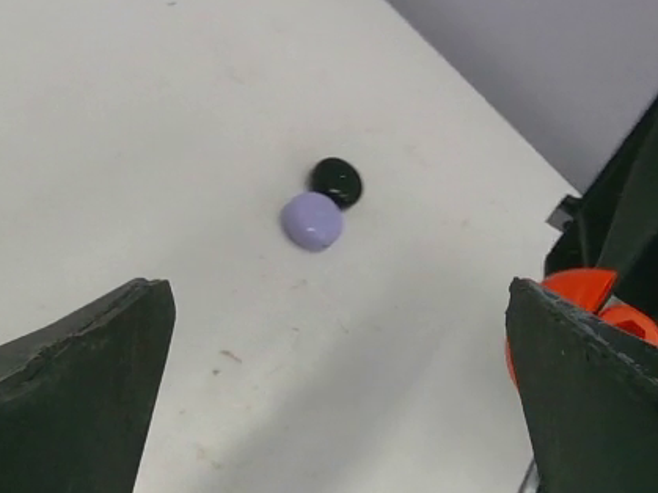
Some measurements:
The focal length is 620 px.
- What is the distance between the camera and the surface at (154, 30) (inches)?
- 21.2 inches
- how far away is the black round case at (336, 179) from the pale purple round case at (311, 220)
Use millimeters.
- 56 millimeters
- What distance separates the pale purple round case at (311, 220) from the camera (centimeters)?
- 49.6 centimeters
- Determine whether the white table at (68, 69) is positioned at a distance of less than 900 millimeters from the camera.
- yes
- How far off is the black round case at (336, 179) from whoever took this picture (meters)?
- 0.532 meters
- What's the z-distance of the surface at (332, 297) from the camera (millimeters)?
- 492 millimeters
